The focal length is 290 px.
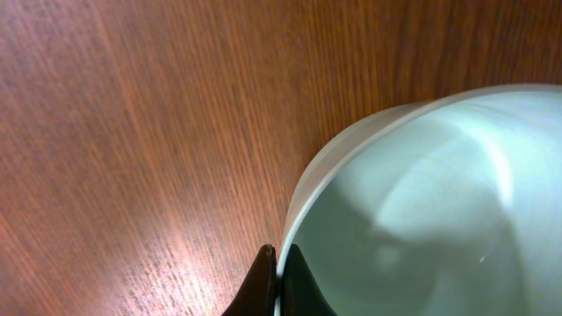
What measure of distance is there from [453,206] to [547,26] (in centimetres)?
7.6

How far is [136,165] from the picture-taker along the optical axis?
11.7 cm

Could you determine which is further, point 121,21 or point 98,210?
point 98,210

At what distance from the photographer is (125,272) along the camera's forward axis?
0.447 feet

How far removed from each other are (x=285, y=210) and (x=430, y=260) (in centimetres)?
7.3

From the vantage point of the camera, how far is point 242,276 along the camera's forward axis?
0.139m

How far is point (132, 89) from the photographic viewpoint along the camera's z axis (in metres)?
0.107

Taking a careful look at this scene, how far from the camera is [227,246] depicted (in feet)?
0.435

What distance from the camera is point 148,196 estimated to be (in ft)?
0.401

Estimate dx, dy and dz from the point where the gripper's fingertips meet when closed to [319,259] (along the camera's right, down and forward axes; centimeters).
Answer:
(1.7, 1.1, 3.1)

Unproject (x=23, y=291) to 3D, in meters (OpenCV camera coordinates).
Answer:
(-0.127, 0.065, 0.139)

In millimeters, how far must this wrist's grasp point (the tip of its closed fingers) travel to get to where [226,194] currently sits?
40

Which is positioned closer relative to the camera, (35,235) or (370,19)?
(370,19)

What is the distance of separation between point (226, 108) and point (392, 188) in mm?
76

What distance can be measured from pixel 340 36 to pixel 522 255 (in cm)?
12.3

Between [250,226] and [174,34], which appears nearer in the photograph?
[174,34]

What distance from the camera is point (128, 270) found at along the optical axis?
5.35 inches

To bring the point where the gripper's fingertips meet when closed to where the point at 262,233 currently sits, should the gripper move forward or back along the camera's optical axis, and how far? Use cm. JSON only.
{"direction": "forward", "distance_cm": 3.5}

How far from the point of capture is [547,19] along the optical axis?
0.103m

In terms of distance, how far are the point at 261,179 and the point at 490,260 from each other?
0.363 ft

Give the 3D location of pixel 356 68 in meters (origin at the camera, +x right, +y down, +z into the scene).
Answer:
(0.028, -0.034, 0.106)

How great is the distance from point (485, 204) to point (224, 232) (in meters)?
0.116

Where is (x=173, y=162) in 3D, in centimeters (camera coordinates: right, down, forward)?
(-4.5, 0.2, 11.7)

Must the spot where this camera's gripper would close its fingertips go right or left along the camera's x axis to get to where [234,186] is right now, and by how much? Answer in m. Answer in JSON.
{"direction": "left", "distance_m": 0.020}

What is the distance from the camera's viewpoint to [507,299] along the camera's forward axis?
0.413 ft
